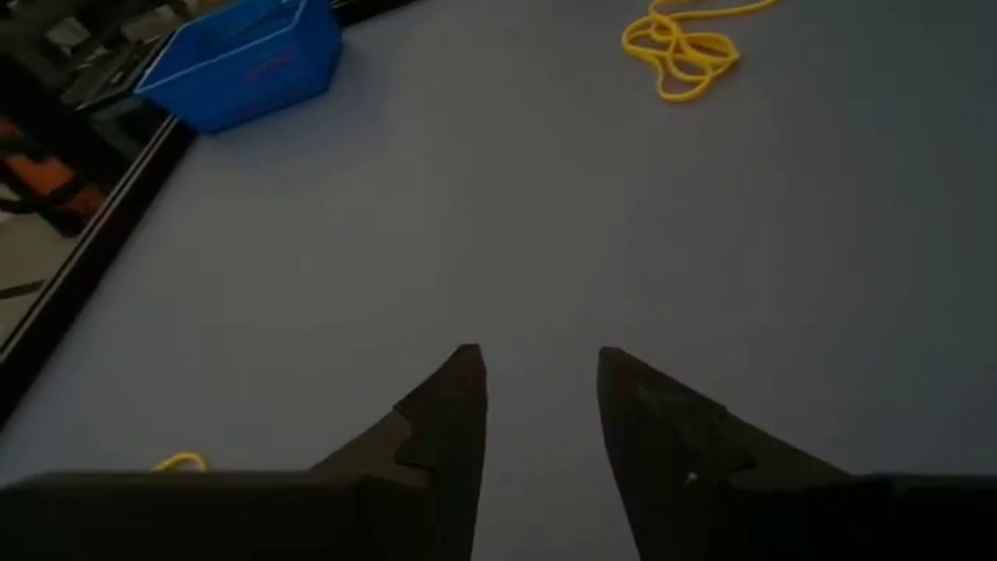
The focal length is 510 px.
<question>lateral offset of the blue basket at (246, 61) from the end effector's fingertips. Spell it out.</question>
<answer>twenty centimetres left</answer>
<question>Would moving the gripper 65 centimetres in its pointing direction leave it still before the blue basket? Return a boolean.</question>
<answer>false</answer>
